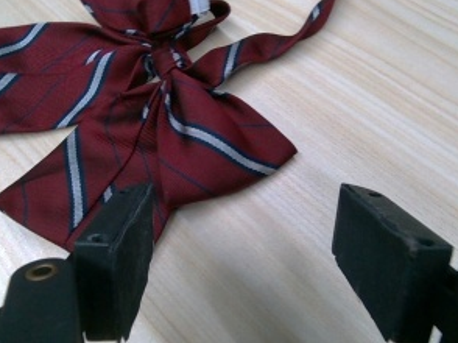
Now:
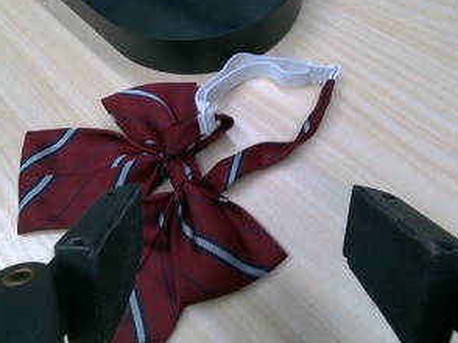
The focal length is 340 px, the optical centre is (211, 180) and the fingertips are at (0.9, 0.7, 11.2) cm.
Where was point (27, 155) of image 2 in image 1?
out of view
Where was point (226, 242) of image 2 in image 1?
[224, 134]
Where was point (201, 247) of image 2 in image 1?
[194, 136]
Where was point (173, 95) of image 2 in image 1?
out of view
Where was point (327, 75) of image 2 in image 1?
out of view
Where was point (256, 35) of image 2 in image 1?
out of view
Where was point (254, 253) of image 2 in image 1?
[258, 149]
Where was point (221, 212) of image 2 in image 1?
[217, 104]
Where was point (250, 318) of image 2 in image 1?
[252, 224]
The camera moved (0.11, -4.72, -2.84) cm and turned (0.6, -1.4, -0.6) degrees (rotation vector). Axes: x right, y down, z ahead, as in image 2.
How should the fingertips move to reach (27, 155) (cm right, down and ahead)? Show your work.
In image 1: out of view, so can't triangulate
Depth by eye ≈ 19.5 cm
Right of the camera = (x − centre x) × depth / focal length = (27 − 211) × 19.5 / 340 = -10.6 cm
Down from the camera = (y − centre y) × depth / focal length = (155 − 180) × 19.5 / 340 = -1.4 cm
Offset = (right, down, depth) − fingertips = (-10.6, -1.4, 19.5) − (0.9, 0.7, 11.2) = (-11.5, -2.1, 8.3) cm
Would the fingertips close on that exact spot? no
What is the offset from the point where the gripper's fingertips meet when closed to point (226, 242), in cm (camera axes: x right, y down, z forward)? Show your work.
In image 1: (224, 134)
Lens distortion: small
With the camera's turn undone = (224, 134) rotated by (-0.6, 1.4, 0.6) degrees = (233, 138)
Disparity in y = 138 − 242 = -104 px
Pixels from centre = 138 − 180 = -42 px
Depth = (focal length × move down − pixels from centre × move ahead) / disparity = (340 × (-4.72) − (-42) × (-2.84)) / (-104) = (-1604.8 − 119.28) / (-104) = -1724.08 / (-104) = 16.6 cm
Right of the camera = (x − centre x) × depth / focal length = (226 − 211) × 16.6 / 340 = 0.7 cm
Down from the camera = (y − centre y) × depth / focal length = (242 − 180) × 16.6 / 340 = 3.0 cm
Offset = (right, down, depth) − fingertips = (0.7, 3.0, 16.6) − (0.9, 0.7, 11.2) = (-0.2, 2.3, 5.4) cm
Would the fingertips close on that exact spot? no
